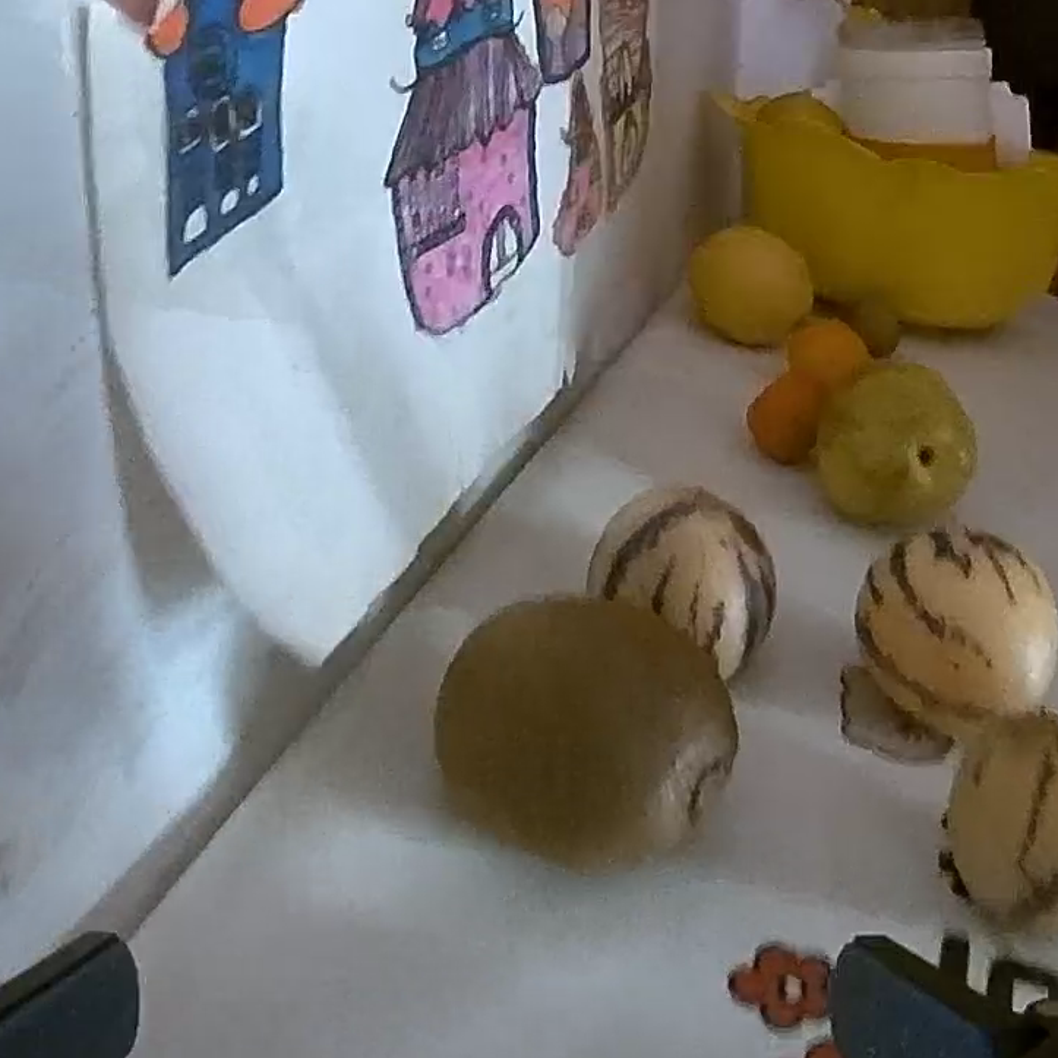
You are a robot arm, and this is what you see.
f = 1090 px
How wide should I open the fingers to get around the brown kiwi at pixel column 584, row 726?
That'd be about 2.3 inches.
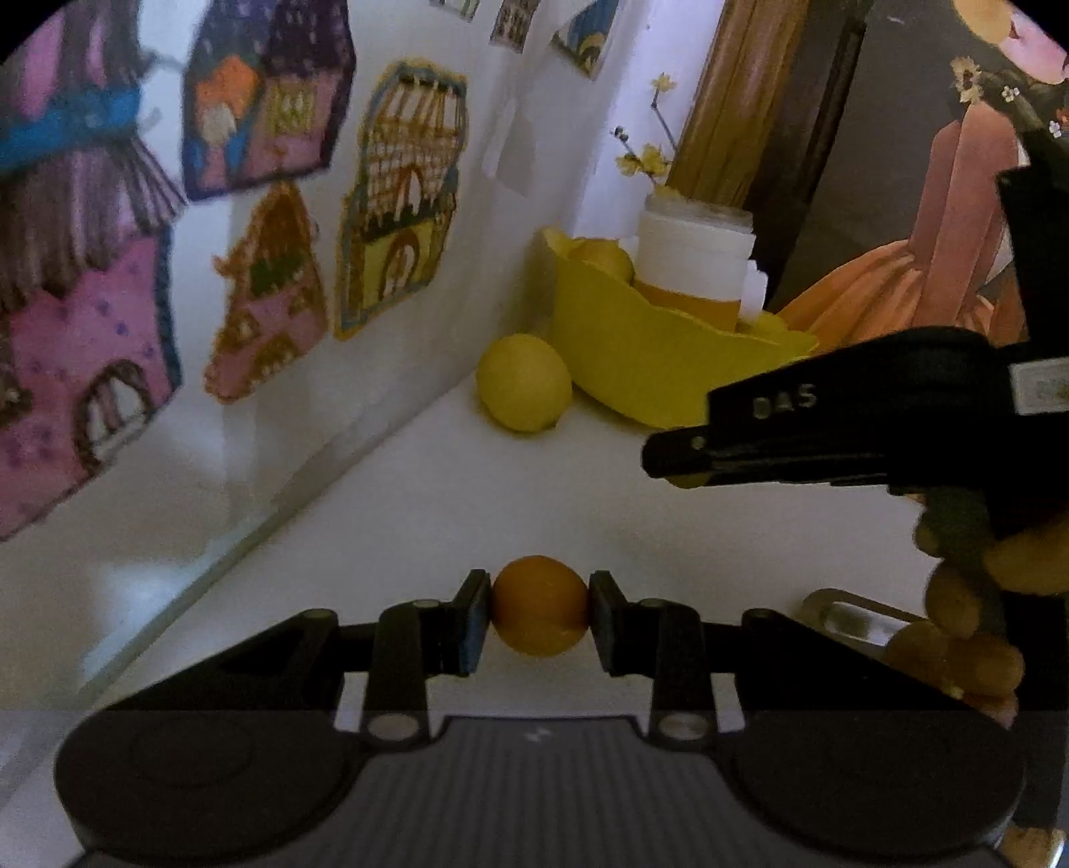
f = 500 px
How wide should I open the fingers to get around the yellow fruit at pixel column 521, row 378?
That'd be about 2.0 inches.
